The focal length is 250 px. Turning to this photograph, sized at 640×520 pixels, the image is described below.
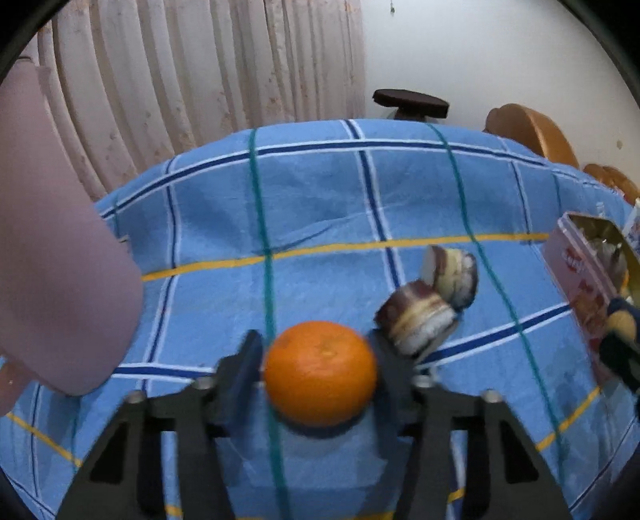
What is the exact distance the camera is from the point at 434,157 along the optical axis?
6.30 inches

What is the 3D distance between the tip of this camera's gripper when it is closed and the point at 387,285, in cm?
5.5

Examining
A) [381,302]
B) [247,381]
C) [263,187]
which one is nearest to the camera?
[247,381]

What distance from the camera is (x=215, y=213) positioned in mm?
166

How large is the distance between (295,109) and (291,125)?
123.5cm

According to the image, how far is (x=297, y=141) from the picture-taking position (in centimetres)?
16.3

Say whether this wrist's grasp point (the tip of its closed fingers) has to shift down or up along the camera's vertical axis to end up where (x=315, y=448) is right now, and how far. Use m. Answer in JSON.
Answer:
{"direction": "down", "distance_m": 0.043}

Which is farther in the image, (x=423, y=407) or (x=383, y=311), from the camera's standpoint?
(x=383, y=311)

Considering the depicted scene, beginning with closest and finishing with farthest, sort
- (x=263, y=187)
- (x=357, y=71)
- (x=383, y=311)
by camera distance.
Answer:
(x=383, y=311) < (x=263, y=187) < (x=357, y=71)

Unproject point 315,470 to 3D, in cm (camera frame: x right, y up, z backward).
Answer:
(0.1, -8.7, -8.2)

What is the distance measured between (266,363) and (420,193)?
0.155 m

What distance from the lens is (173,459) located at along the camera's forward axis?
0.265 ft

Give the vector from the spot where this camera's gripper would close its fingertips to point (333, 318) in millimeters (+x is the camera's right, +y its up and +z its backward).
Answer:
(11, 10, -2)

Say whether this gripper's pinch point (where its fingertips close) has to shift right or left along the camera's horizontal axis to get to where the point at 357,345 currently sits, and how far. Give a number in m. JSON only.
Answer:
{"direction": "right", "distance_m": 0.018}

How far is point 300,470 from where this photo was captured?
0.271 feet

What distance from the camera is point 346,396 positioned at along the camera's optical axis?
8.0cm

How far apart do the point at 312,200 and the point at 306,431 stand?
0.457 ft

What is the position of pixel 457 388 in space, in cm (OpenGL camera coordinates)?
(7.5, -6.0, -10.2)

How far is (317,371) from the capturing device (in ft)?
0.265

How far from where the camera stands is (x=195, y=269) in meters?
0.161

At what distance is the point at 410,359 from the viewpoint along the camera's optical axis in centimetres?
9.5

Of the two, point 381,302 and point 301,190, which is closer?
point 381,302

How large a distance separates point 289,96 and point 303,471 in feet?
4.486

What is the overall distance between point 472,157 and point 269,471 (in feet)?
0.842

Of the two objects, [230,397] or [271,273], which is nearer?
[230,397]

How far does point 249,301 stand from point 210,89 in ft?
3.165

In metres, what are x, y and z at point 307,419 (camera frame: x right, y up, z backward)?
(-0.002, -0.055, -0.081)
